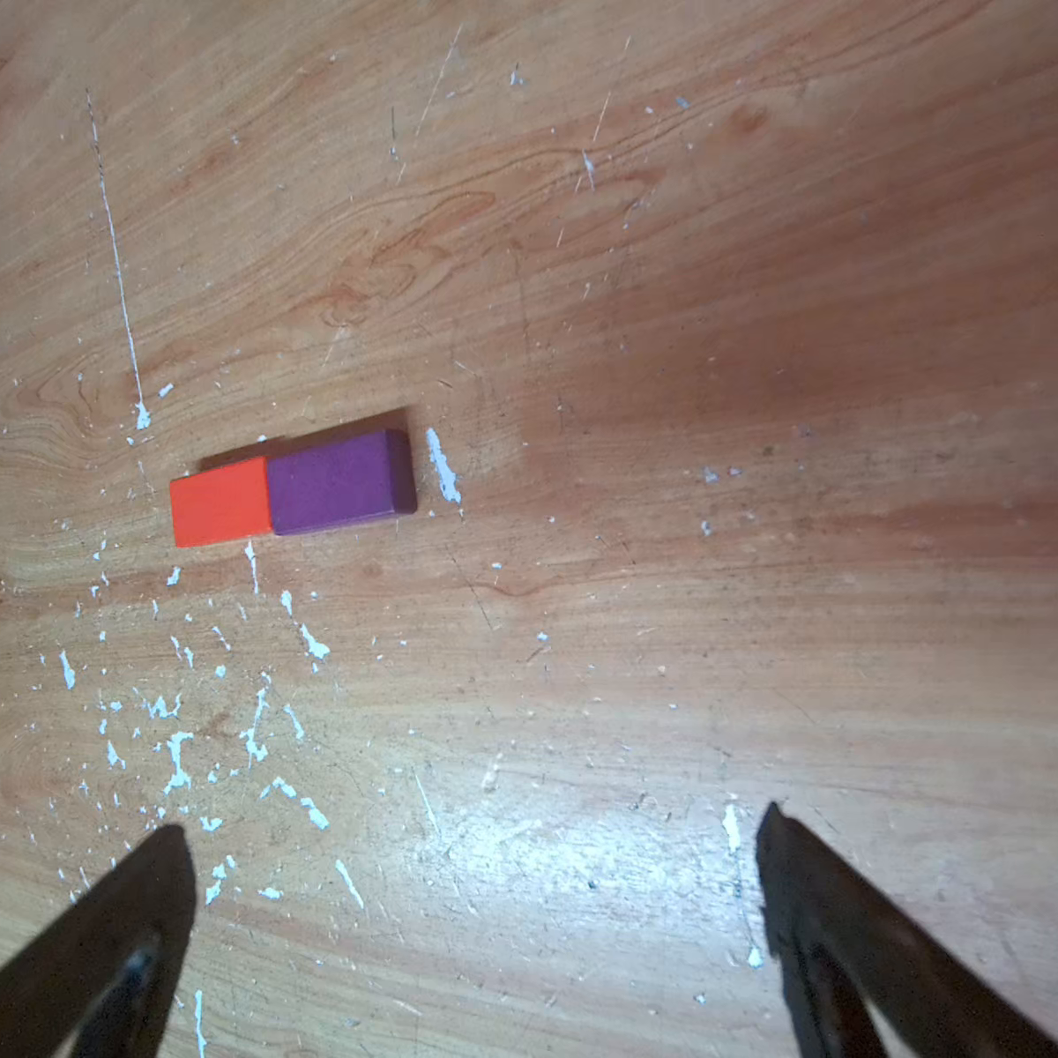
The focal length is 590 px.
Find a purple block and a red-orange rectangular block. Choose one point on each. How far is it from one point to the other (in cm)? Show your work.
Purple block: pixel (345, 482), depth ≈ 22.0 cm
Red-orange rectangular block: pixel (221, 501), depth ≈ 24.9 cm
Gap in the image plane ≈ 5.9 cm
Depth gap = 24.9 - 22.0 = 2.9 cm
Total distance = √(gap in the image plane² + depth gap²) = √(5.9² + 2.9²) = 6.6 cm
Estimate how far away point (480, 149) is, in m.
0.210
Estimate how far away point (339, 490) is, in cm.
22.1
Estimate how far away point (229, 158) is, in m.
0.269
